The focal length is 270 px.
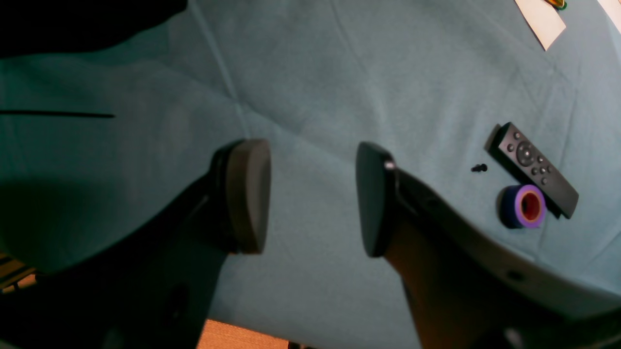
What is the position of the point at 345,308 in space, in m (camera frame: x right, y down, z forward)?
(0.032, 0.125, 0.248)

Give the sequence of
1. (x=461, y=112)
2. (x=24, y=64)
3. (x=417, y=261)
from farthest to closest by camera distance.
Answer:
(x=461, y=112)
(x=24, y=64)
(x=417, y=261)

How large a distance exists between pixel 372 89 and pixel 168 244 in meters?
0.247

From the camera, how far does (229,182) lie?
0.265ft

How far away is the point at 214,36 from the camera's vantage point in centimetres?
21.7

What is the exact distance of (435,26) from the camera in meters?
0.297

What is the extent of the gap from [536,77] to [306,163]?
349mm

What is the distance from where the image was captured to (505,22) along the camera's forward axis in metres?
0.336

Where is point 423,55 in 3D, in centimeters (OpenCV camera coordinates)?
(12.3, -13.0, 29.0)

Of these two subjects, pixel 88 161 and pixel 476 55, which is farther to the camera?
pixel 476 55

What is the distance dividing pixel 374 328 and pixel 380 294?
0.105 ft

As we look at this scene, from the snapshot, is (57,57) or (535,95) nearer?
(57,57)

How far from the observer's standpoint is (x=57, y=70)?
181 mm

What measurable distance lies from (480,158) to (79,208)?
0.384 meters

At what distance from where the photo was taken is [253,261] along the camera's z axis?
0.725ft

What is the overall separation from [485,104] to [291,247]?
0.933 ft

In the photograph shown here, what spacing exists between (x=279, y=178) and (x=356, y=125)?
9.3 cm

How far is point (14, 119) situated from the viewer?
172 millimetres

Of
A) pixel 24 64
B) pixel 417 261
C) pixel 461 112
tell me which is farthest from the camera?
pixel 461 112

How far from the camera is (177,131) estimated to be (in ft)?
0.673

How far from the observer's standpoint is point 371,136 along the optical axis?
26.5 centimetres

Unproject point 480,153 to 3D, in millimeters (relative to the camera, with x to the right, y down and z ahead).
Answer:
(200, -25, 313)
